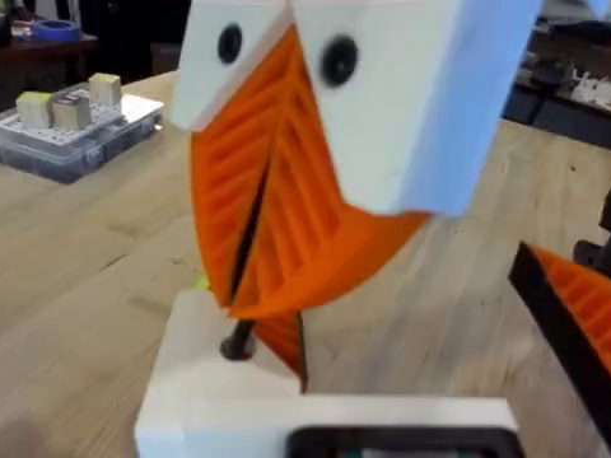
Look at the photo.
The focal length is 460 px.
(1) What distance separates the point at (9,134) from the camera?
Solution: approximately 0.505 m
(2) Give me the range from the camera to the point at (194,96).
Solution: approximately 0.157 m
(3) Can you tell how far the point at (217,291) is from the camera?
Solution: approximately 0.159 m
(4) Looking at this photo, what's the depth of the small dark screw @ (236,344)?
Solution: approximately 0.128 m
